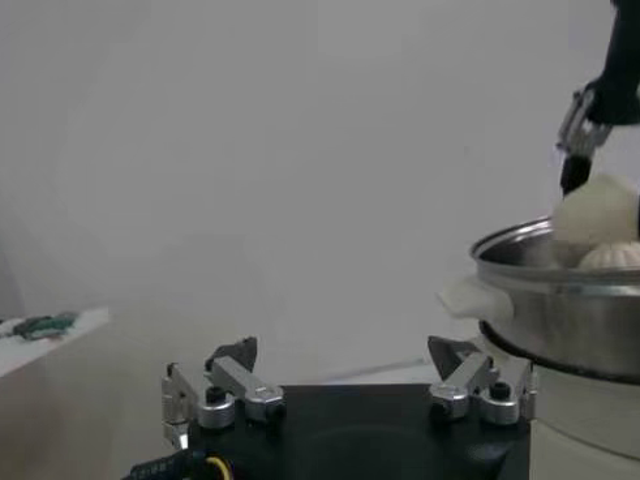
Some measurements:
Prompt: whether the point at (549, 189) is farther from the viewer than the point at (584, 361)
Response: yes

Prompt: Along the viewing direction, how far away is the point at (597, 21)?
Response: roughly 61.7 cm

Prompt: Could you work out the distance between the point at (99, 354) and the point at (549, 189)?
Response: roughly 80.5 cm

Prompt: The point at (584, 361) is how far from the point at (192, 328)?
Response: roughly 61.1 cm

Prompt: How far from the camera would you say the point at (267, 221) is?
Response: roughly 70.3 cm

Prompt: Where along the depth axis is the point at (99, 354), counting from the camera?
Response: roughly 76.1 cm

